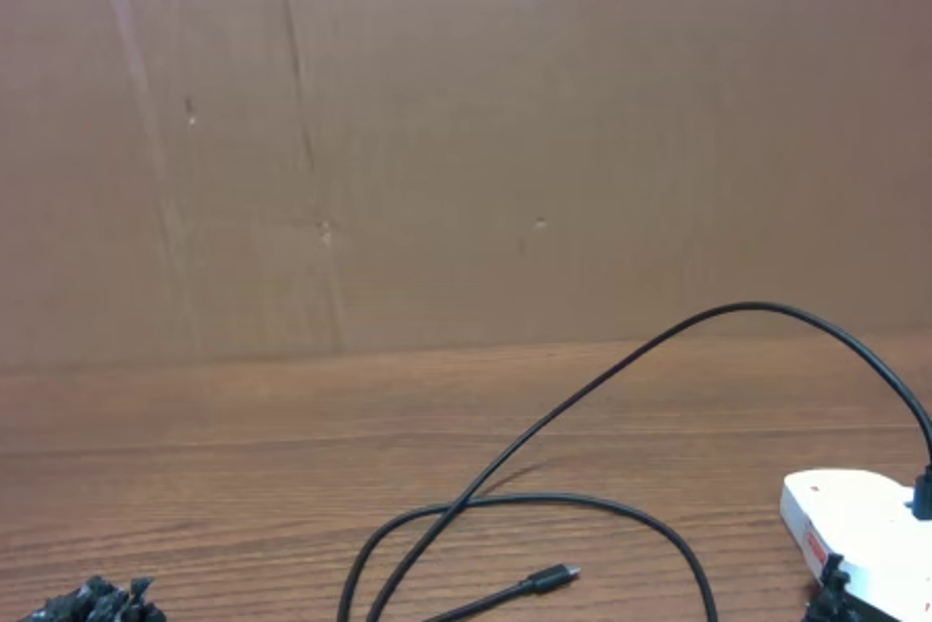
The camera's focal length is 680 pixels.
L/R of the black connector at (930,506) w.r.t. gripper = right
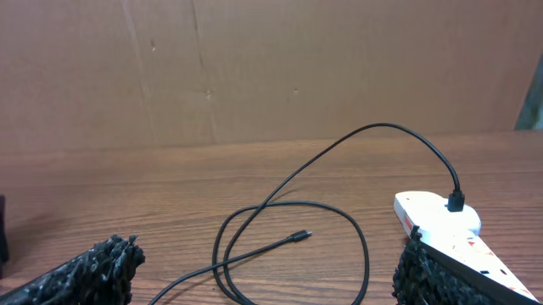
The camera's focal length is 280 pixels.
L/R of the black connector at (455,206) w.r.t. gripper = right
